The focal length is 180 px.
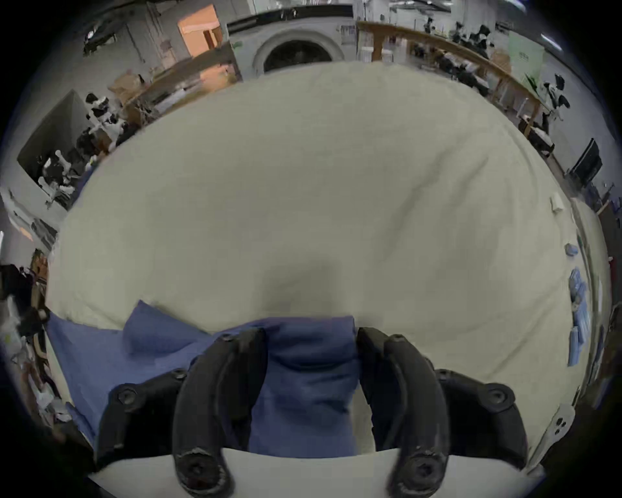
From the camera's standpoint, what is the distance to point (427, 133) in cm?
16.6

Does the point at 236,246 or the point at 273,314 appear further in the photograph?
the point at 236,246

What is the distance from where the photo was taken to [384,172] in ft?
0.479

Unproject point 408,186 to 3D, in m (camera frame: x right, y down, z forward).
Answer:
(0.084, -0.054, 0.138)

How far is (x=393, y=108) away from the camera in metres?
0.191

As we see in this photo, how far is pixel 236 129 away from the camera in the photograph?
0.689ft

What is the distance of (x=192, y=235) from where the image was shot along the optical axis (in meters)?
0.146

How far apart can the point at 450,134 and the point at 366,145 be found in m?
0.134

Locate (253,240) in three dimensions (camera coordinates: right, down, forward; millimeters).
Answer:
(-44, -7, 135)

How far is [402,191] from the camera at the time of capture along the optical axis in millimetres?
137

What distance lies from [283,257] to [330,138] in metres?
0.135

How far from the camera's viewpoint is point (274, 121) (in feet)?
0.664

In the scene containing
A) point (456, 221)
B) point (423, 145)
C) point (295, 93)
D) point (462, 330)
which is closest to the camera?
point (462, 330)

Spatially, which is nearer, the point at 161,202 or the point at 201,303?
the point at 201,303

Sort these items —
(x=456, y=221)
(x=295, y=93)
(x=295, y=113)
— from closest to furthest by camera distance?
(x=456, y=221)
(x=295, y=113)
(x=295, y=93)

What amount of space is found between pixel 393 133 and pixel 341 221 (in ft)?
0.444

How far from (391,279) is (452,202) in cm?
9.5

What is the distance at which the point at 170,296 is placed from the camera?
127 mm

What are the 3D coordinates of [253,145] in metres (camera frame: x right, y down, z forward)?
(-0.066, -0.119, 0.184)

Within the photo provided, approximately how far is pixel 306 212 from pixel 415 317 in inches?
4.23

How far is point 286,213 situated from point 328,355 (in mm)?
103

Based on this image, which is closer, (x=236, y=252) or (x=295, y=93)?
(x=236, y=252)

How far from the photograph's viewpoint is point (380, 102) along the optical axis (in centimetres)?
19.9
